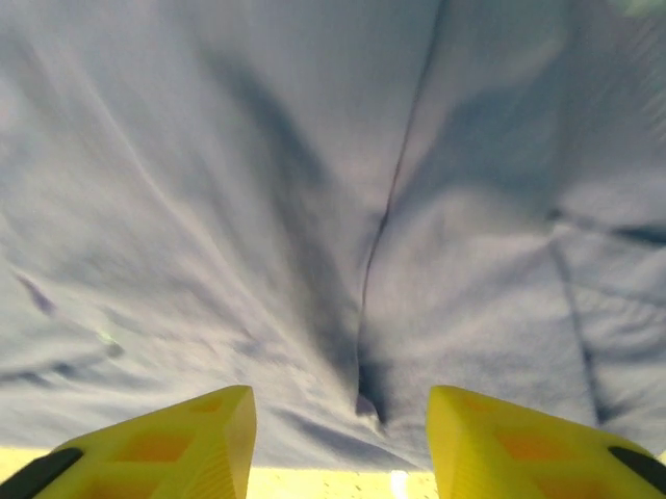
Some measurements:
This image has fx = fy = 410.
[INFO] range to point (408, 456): 7.4 inches
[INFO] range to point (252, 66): 5.0 inches
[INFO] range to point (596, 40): 3.9 inches
